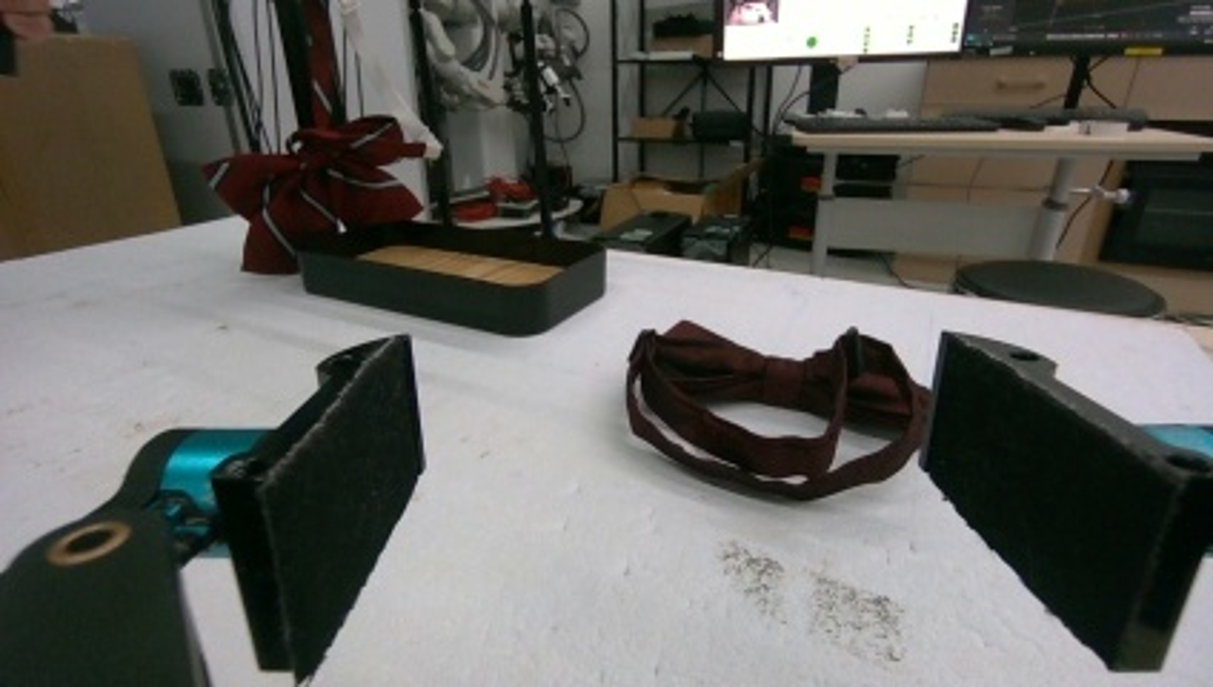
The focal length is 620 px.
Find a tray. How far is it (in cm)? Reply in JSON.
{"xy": [536, 290], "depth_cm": 33.5}
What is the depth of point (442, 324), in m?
0.36
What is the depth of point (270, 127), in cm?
148.3
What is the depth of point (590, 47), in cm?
325.7
